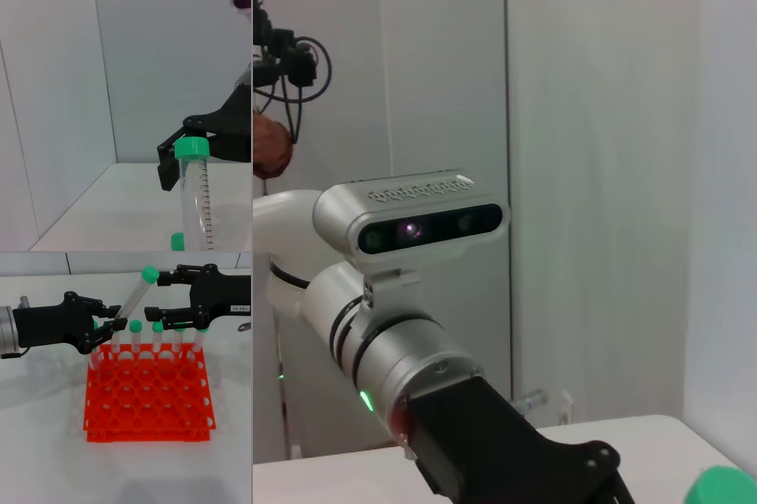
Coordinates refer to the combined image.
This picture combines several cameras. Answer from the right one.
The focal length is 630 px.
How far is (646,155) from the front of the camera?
51.20 inches

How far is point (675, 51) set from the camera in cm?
118.9

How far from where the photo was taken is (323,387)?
231.6 cm

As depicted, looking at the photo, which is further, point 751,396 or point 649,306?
point 649,306

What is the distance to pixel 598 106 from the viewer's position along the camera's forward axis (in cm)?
152.1

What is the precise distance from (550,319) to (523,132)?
24.45 inches

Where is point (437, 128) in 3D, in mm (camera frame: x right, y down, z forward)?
(-226, -421, 2189)

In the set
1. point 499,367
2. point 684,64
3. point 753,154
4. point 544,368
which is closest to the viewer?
point 753,154

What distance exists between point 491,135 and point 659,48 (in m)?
1.042

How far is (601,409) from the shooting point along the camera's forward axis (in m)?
1.580

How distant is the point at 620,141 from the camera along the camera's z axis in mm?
1410

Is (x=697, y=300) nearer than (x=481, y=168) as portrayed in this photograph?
Yes

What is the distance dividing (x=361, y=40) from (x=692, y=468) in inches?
70.09

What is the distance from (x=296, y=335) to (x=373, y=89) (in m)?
0.881

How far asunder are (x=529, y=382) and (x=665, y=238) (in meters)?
1.074

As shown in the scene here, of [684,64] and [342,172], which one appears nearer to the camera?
[684,64]

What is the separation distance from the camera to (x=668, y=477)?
0.709 meters

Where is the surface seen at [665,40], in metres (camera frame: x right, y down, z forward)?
(0.310, -0.410, 1.225)

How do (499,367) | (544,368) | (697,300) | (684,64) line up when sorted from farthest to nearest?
(499,367) → (544,368) → (684,64) → (697,300)

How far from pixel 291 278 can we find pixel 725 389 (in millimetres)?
552

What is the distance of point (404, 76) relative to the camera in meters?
2.135

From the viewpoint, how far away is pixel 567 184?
172.8cm

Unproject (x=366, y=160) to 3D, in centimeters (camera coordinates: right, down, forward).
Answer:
(-46.3, -30.7, 216.6)
